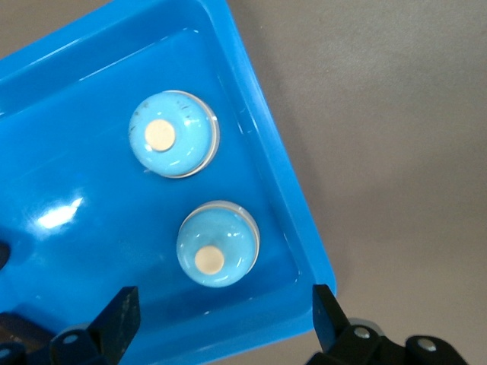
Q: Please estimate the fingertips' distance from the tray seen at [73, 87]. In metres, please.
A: It measures 0.198m.
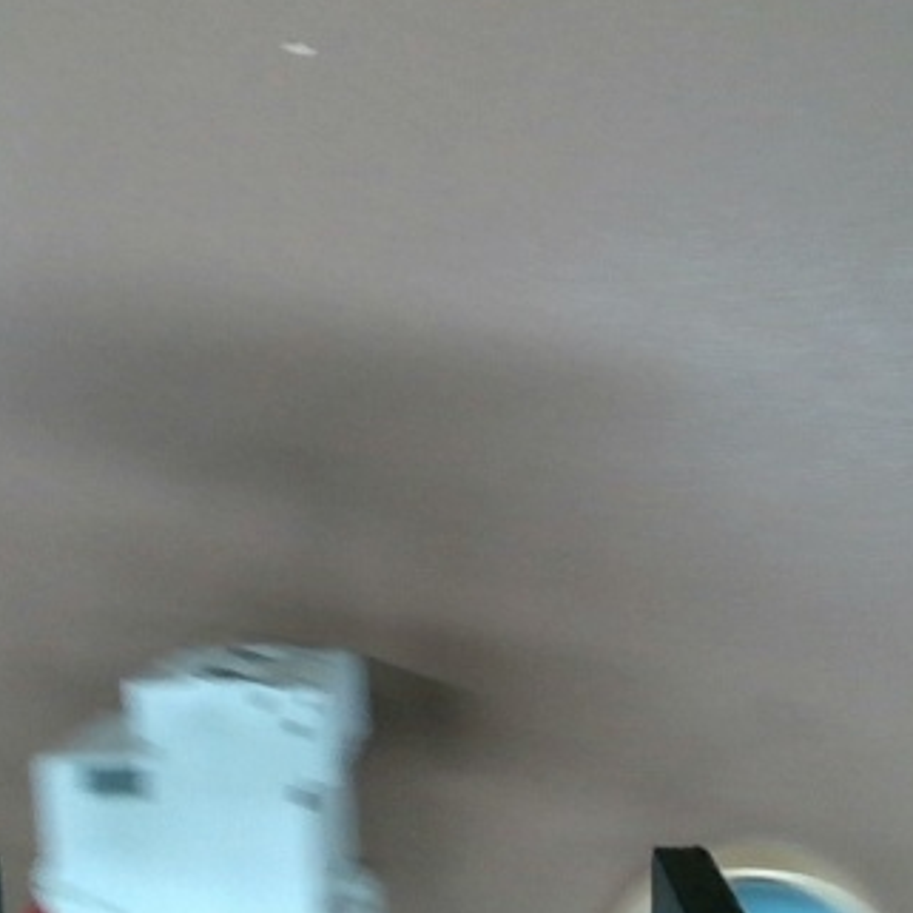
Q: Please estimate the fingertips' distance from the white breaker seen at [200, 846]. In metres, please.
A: It measures 0.084m.
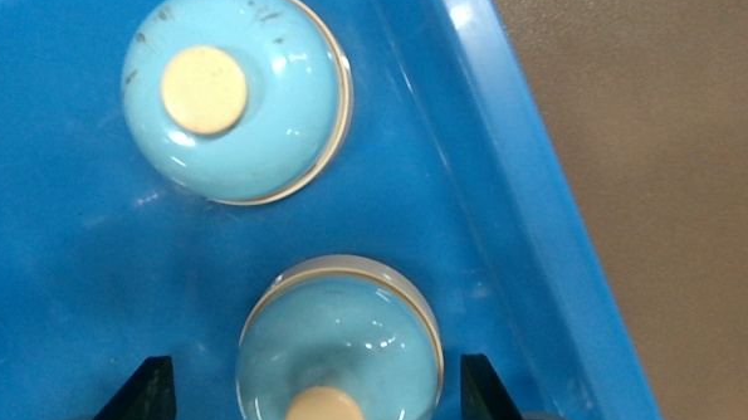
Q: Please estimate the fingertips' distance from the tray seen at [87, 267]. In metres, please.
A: It measures 0.086m.
